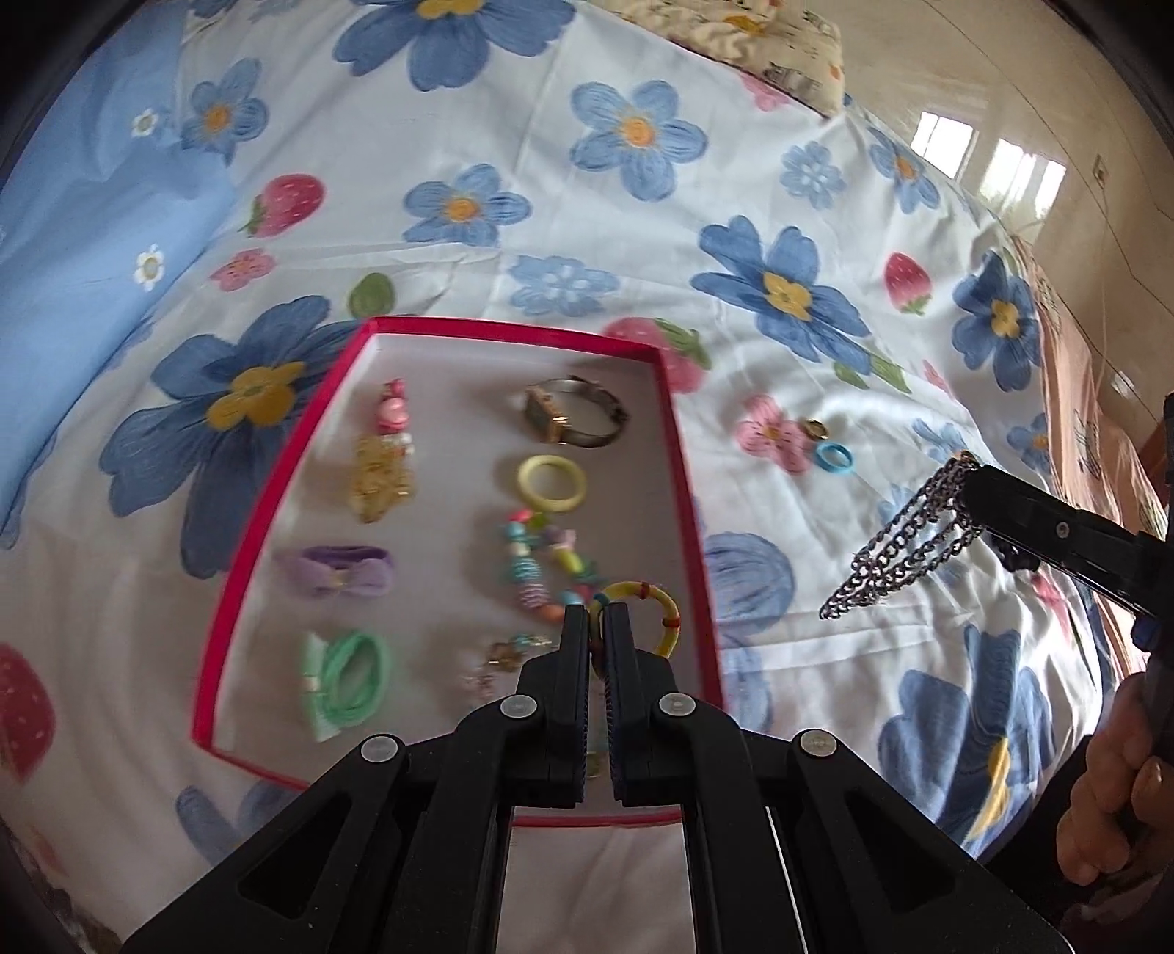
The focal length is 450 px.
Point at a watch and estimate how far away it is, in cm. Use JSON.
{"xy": [548, 419], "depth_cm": 25.9}
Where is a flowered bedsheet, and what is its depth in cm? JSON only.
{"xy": [507, 160], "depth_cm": 41.1}
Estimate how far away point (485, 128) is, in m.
0.375
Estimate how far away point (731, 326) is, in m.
0.449
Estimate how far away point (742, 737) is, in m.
0.070
